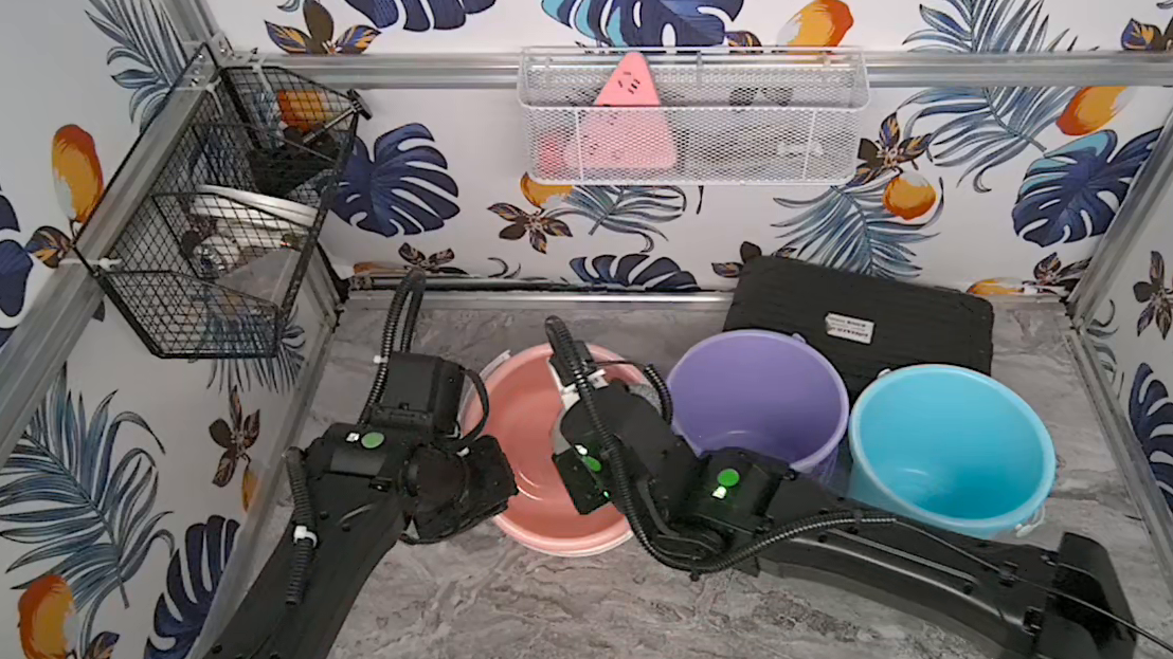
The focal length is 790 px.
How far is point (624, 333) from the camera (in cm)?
120.7
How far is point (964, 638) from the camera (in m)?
0.549
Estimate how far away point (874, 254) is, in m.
1.214
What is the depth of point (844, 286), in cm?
120.7
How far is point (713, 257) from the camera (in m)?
1.227
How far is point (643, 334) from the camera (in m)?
1.198
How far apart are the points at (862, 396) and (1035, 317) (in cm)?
49.9
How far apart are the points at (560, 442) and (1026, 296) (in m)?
0.983
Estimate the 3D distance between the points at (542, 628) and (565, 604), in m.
0.039
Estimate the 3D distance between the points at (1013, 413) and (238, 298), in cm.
81.0
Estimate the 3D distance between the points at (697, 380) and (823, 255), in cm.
40.1
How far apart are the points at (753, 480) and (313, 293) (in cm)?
91.2
